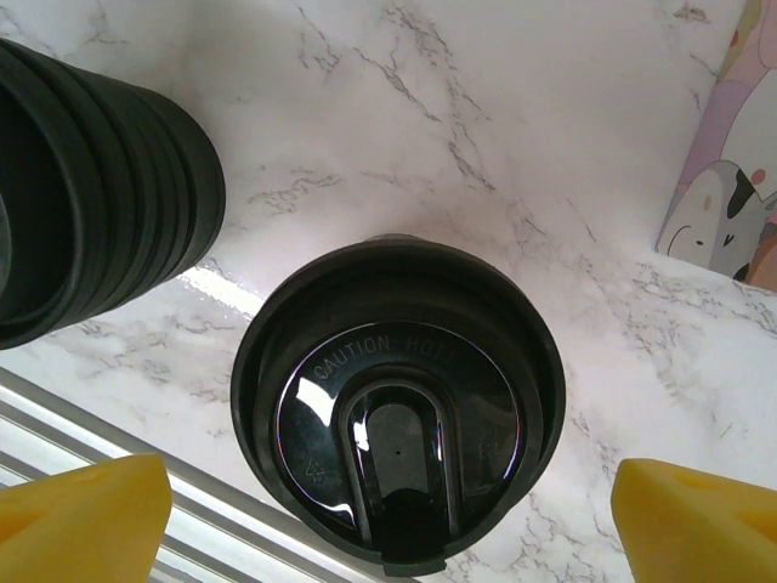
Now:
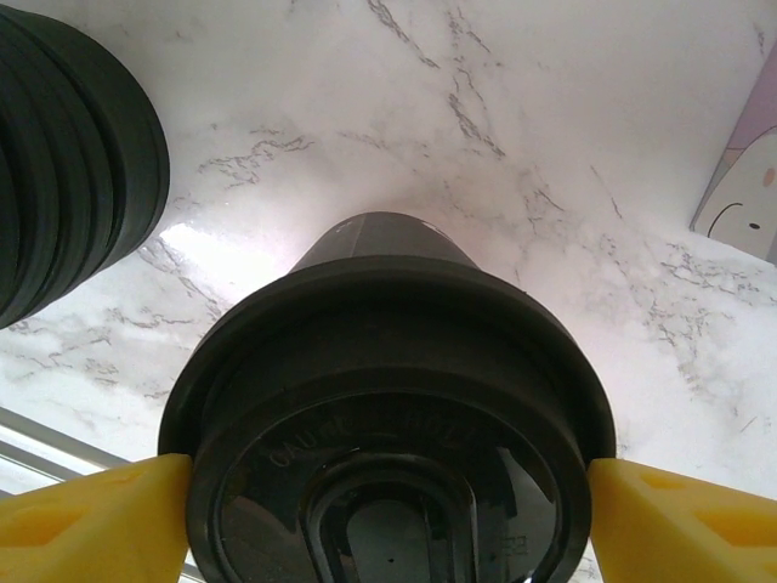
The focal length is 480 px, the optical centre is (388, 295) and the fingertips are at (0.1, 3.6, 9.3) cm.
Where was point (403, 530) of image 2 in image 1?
[407, 427]
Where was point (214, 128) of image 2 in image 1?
[262, 168]
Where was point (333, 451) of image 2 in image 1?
[358, 366]
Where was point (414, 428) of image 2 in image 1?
[413, 349]
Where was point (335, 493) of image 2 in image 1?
[360, 395]
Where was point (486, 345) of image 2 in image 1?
[461, 296]
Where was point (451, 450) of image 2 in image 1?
[439, 365]
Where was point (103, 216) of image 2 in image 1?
[181, 228]
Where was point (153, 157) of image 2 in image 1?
[215, 189]
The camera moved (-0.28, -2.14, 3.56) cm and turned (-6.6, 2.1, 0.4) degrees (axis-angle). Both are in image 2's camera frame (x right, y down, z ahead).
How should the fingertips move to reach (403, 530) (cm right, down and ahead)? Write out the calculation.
Match in image 1: (407, 427)
Lens distortion: small
With the camera's turn undone = (407, 427) rotated by (6.6, -2.1, -0.4) degrees = (390, 369)
Shift in y = 369 - 530 = -161 px
Pixels from centre = 369 - 295 = 74 px
Depth = (focal length × move down - pixels from centre × move ahead) / shift = (480 × (-2.14) - 74 × 3.56) / (-161) = (-1027.2 - 263.44) / (-161) = -1290.64 / (-161) = 8.0 cm
Right of the camera = (x - centre x) × depth / focal length = (403 - 388) × 8.0 / 480 = 0.2 cm
Down from the camera = (y - centre y) × depth / focal length = (530 - 295) × 8.0 / 480 = 3.9 cm
From the fingertips = (right, down, depth) - fingertips = (0.2, 3.9, 8.0) - (0.1, 3.6, 9.3) = (0.1, 0.3, -1.3) cm
Between the fingers? yes
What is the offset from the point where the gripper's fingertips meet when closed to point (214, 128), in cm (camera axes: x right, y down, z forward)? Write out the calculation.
Match in image 1: (262, 168)
Lens distortion: small
With the camera's turn undone = (262, 168) rotated by (6.6, -2.1, -0.4) degrees = (237, 106)
Shift in x = 237 - 214 = 23 px
Pixels from centre = 237 - 388 = -151 px
Depth = (focal length × move right - pixels from centre × move ahead) / shift = (480 × (-0.28) - (-151) × 3.56) / 23 = (-134.4 - (-537.56)) / 23 = 403.16 / 23 = 17.5 cm
Right of the camera = (x - centre x) × depth / focal length = (214 - 388) × 17.5 / 480 = -6.3 cm
Down from the camera = (y - centre y) × depth / focal length = (128 - 295) × 17.5 / 480 = -6.1 cm
From the fingertips = (right, down, depth) - fingertips = (-6.3, -6.1, 17.5) - (0.1, 3.6, 9.3) = (-6.4, -9.7, 8.2) cm
Between the fingers? no
